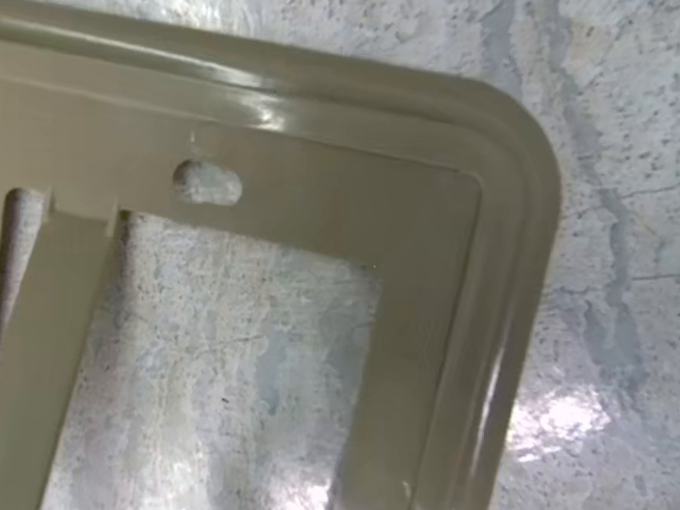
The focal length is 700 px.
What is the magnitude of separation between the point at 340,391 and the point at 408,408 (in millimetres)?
13

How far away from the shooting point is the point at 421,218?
0.130m

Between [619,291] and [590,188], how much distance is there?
1.8 cm

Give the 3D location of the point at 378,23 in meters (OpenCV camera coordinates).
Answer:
(0.006, -0.039, 0.129)

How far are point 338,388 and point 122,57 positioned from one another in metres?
0.071

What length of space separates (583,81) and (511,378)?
5.0 centimetres

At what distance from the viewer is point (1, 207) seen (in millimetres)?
124

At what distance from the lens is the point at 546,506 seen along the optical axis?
14.7 centimetres

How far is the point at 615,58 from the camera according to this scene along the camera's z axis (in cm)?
13.4

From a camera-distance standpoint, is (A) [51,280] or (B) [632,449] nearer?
(A) [51,280]

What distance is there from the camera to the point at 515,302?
13.4 cm

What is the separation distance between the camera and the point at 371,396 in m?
0.136

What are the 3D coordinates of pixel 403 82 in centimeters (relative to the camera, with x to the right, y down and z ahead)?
(1.0, -2.8, 12.6)

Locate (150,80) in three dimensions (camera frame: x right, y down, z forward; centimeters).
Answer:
(-3.4, -3.0, 12.1)

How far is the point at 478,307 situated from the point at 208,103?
0.192 ft

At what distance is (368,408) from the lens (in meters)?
0.136

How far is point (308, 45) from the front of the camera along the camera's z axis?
0.128 metres

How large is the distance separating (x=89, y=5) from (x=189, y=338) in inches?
2.50

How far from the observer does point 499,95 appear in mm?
128
